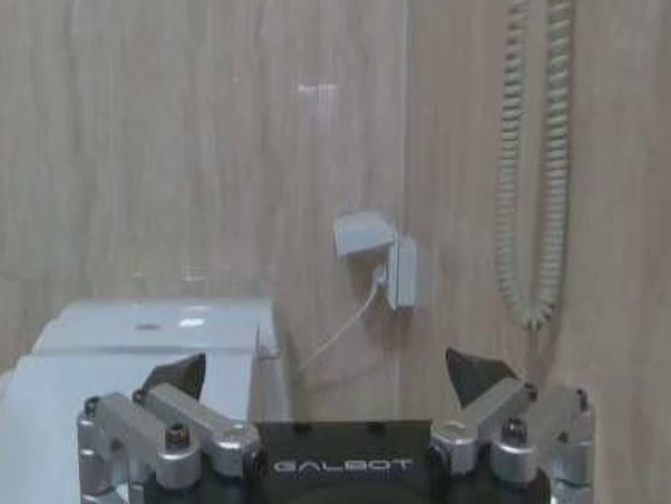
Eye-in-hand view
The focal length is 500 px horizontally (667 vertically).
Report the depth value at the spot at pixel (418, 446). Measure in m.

0.146

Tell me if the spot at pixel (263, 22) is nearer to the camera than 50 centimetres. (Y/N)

N

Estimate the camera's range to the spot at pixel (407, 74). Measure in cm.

99.5

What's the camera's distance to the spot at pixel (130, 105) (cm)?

98.9

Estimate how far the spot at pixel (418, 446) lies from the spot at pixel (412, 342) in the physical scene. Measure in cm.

84.6

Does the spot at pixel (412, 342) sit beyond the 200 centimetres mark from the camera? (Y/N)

N

